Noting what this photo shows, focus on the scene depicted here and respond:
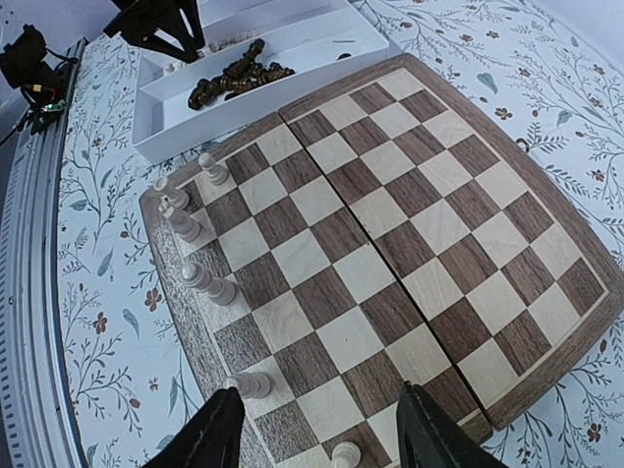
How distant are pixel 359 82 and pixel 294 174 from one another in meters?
0.11

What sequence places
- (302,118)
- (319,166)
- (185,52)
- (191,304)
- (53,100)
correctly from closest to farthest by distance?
(191,304) < (319,166) < (302,118) < (185,52) < (53,100)

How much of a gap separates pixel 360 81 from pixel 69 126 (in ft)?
1.39

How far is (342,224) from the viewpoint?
0.718ft

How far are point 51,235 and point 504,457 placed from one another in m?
0.47

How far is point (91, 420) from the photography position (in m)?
0.21

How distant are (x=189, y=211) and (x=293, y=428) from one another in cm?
17.2

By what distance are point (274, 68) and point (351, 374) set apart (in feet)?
0.96

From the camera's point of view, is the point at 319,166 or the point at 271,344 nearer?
the point at 271,344

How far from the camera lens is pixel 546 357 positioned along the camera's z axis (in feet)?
0.52

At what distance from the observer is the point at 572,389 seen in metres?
0.17

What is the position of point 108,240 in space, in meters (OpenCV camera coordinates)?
(-0.198, 0.006, 0.285)

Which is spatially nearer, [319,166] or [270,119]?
[319,166]

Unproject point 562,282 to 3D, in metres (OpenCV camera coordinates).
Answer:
(0.163, 0.032, 0.174)

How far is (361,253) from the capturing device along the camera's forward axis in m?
0.21

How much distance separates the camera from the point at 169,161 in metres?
0.31

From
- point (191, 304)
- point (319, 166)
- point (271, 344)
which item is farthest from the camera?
point (319, 166)

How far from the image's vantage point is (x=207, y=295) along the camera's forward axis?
196 millimetres

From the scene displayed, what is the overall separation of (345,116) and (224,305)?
17.1cm

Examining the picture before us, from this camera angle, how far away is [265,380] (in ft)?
0.60

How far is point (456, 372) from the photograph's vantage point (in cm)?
16.8

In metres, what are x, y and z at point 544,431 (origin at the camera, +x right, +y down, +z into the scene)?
(0.155, 0.131, 0.159)

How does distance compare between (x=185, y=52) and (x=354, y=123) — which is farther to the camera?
(x=185, y=52)
